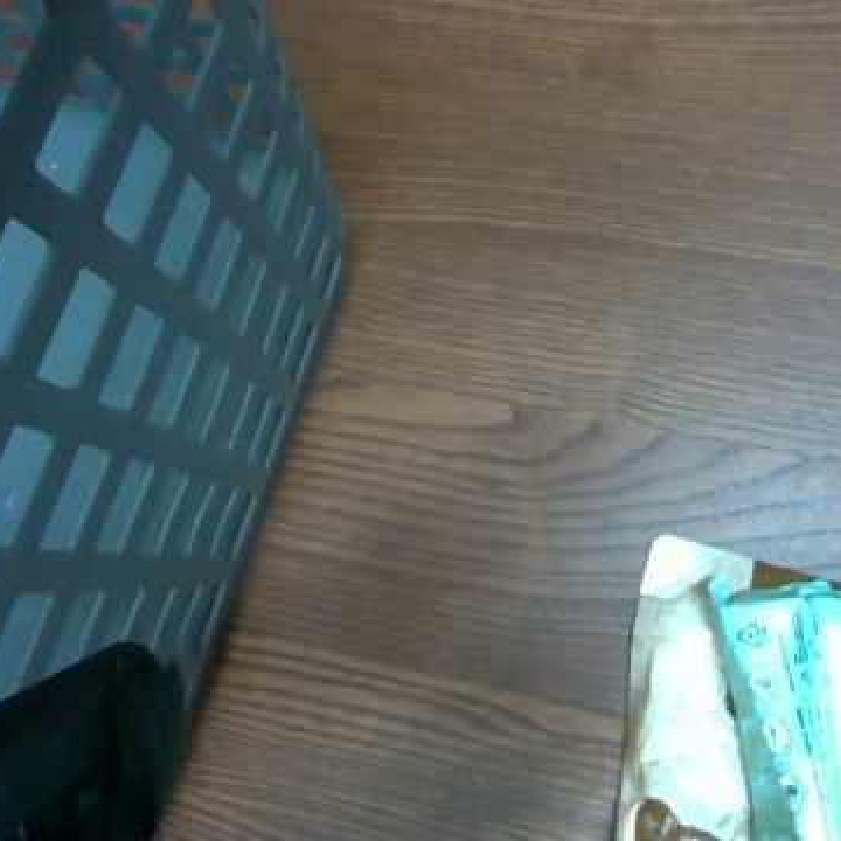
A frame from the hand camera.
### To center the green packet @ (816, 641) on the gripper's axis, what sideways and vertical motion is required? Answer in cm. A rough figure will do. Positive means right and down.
11, 13

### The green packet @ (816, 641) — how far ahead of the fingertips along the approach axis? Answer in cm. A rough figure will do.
15

